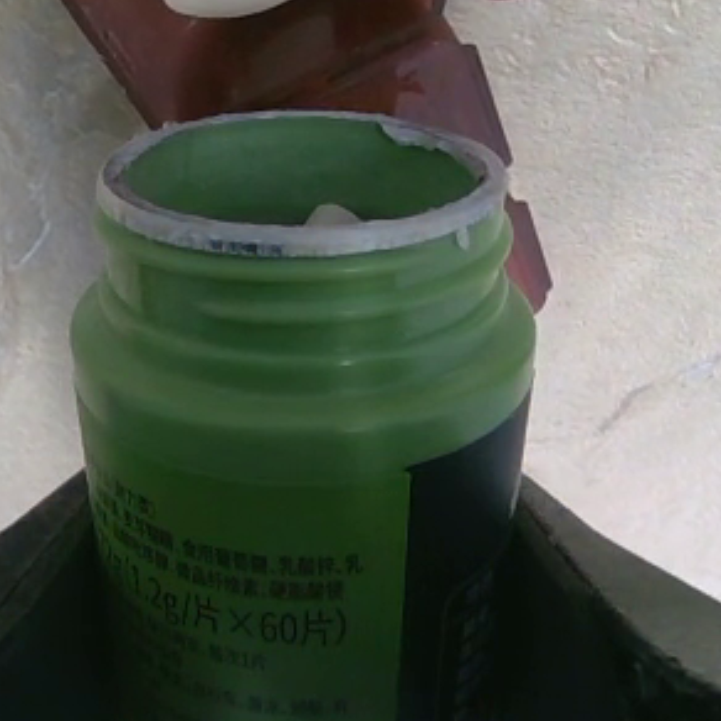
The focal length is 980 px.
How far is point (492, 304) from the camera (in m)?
0.092
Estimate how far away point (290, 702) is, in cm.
9.8
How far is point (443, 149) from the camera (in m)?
0.105
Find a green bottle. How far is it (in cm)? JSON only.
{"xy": [304, 388], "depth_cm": 8.5}
